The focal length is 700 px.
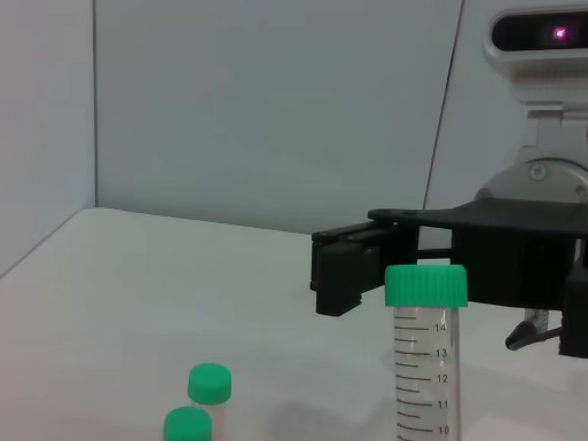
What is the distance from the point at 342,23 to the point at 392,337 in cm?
32.2

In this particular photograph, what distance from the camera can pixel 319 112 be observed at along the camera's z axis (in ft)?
2.47

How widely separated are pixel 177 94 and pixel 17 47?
0.677ft

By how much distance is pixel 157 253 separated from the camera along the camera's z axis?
2.331 feet

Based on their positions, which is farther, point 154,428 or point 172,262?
point 172,262

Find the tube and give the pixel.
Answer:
(425, 401)

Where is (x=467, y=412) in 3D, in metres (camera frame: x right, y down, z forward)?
(0.128, 0.143, 0.524)

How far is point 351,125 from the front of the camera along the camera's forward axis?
2.475 ft

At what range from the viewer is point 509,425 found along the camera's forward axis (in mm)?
517

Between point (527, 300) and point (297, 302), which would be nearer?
point (527, 300)

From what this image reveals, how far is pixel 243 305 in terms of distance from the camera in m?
0.63

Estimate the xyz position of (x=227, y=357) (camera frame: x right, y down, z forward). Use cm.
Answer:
(-5.3, 10.9, 55.0)

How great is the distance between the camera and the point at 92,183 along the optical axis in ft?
2.64

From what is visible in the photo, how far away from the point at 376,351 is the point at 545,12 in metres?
0.34

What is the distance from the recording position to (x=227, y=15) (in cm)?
72.6

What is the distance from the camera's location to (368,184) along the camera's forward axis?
2.554ft

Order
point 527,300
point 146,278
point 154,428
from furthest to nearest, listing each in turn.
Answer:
point 146,278, point 154,428, point 527,300

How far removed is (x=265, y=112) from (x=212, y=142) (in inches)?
2.74
